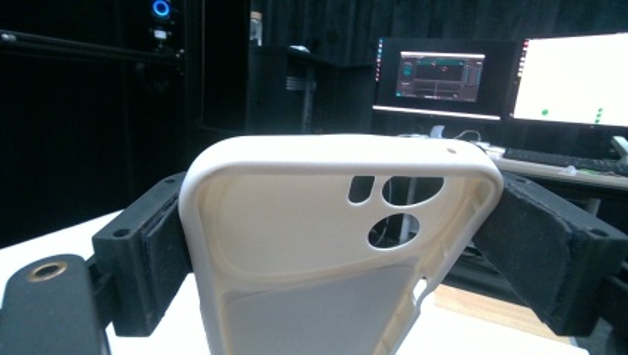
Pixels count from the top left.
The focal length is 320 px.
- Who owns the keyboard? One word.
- Unknown
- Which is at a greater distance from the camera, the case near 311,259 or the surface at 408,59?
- It would be the surface at 408,59.
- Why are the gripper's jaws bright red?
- The gripper's jaws aren't red; they're black.
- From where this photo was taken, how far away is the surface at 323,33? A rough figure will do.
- 7 feet or so.
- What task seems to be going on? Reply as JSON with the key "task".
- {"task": "gripping a phone case"}
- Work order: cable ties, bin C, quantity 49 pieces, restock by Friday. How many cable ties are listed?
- 49 pieces
